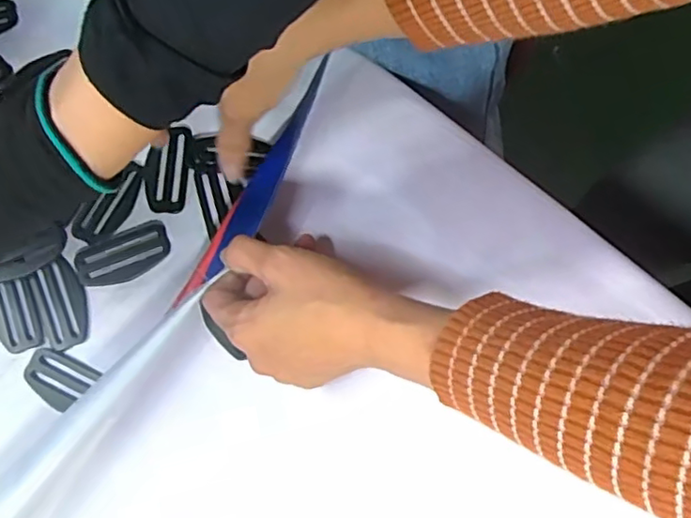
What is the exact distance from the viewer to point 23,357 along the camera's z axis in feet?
1.235

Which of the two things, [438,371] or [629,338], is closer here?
[629,338]

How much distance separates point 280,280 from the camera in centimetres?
31.5

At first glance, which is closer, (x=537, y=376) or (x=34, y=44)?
(x=537, y=376)

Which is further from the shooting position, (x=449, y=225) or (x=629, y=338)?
(x=449, y=225)

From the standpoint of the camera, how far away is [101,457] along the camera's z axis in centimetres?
36.6

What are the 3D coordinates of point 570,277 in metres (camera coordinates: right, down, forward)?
(0.141, 0.011, 0.383)

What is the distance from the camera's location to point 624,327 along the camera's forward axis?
24.3cm

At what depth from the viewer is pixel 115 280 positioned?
385 mm

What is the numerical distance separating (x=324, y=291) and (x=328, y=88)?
0.159m

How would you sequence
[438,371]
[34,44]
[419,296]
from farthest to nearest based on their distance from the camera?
[34,44]
[419,296]
[438,371]

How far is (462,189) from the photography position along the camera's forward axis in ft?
1.305

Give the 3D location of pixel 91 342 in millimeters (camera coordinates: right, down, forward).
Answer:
(-157, 52, 377)

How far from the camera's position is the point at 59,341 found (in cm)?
37.8

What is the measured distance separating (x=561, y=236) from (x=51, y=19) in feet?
1.240

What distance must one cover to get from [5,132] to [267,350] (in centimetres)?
15.8

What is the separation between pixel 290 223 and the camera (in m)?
0.390

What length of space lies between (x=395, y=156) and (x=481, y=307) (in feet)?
0.518

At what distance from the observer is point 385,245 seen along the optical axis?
38.8 centimetres

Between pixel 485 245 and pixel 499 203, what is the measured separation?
31mm

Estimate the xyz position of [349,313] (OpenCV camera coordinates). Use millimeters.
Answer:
(2, 27, 297)

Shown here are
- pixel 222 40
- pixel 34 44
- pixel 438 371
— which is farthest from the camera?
pixel 34 44

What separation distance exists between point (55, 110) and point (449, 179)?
0.783 ft
